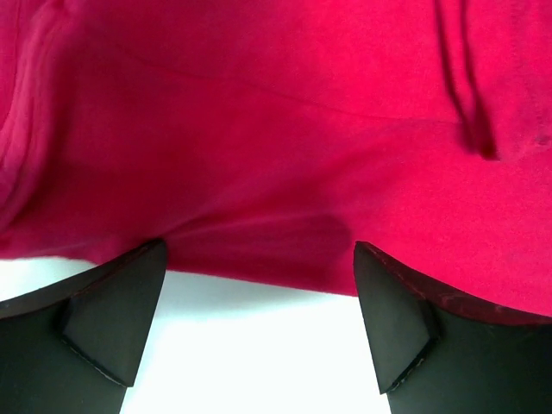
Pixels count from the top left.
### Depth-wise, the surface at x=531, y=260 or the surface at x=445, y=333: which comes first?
The surface at x=445, y=333

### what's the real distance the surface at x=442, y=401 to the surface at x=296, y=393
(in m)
About 0.183 meters

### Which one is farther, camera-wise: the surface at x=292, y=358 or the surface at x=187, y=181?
The surface at x=292, y=358

